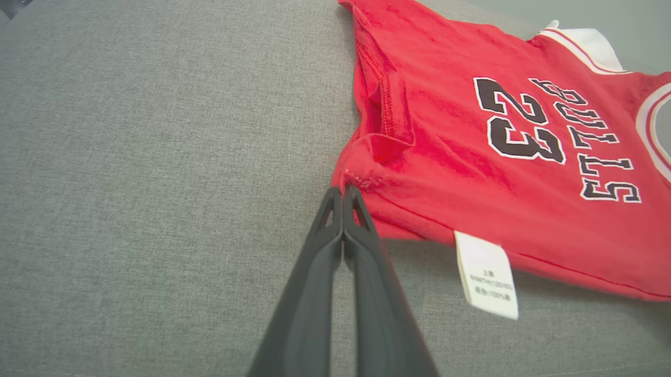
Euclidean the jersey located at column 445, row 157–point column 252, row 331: 18 cm.
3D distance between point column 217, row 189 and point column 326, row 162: 8 cm.
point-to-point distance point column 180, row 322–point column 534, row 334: 24 cm.
